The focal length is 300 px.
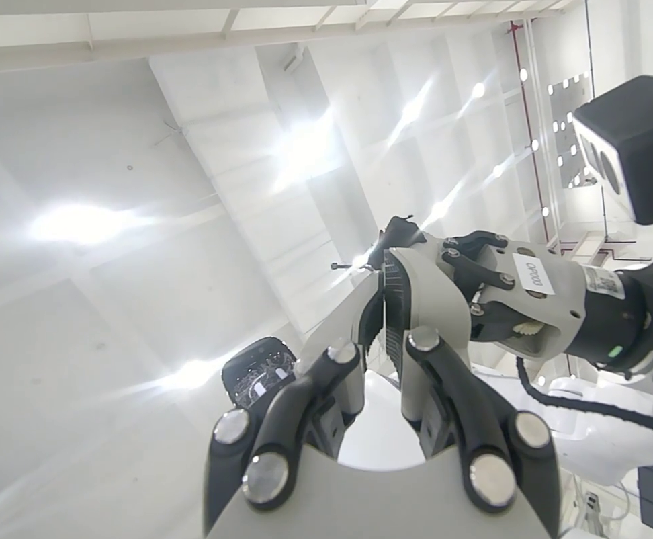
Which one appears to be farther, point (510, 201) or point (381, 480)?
point (510, 201)

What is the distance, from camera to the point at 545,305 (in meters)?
0.145

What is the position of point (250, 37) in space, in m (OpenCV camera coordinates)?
(-0.585, -1.906, 2.610)

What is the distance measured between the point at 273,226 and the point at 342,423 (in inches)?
119.55

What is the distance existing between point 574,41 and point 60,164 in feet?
23.075

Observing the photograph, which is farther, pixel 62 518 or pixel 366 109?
pixel 366 109

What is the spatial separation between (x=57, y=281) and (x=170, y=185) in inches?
40.50

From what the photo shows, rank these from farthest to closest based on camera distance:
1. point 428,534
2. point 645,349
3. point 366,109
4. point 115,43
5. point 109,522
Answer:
1. point 366,109
2. point 109,522
3. point 115,43
4. point 645,349
5. point 428,534

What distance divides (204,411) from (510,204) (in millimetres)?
5793

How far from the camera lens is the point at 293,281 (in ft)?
10.359

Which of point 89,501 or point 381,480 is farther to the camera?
point 89,501

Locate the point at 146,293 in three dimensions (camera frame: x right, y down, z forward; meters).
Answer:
(-1.423, 0.195, 2.803)

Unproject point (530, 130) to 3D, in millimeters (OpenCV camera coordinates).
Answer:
(4007, -2745, 5164)

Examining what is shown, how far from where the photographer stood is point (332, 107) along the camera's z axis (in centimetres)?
343.5

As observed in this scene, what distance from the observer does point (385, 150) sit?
3.862 m

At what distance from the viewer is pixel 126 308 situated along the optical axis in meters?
2.742

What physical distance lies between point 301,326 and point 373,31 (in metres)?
3.273

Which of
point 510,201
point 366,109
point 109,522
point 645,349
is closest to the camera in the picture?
point 645,349

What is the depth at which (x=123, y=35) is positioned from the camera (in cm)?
222.0

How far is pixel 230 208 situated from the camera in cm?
287.4

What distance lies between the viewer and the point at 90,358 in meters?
2.641

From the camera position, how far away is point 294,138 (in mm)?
3237

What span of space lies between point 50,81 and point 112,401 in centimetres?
235.7
